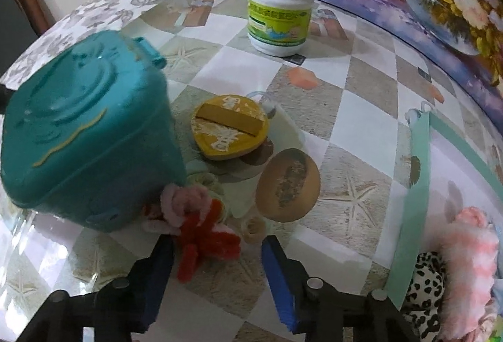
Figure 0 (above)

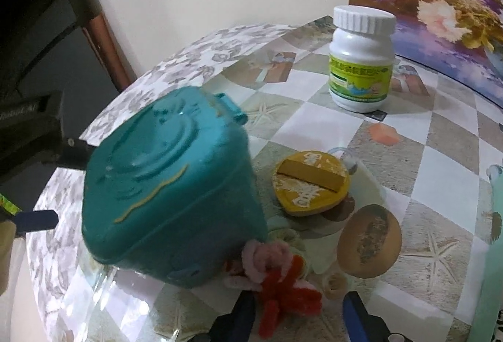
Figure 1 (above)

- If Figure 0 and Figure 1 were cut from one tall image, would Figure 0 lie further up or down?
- Down
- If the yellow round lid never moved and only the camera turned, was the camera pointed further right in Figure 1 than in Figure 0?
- No
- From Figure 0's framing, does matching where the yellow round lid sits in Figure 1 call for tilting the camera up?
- Yes
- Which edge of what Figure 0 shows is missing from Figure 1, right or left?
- Right
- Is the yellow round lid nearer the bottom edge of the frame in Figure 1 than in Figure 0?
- Yes
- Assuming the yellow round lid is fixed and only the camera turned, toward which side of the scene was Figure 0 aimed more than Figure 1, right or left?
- Right
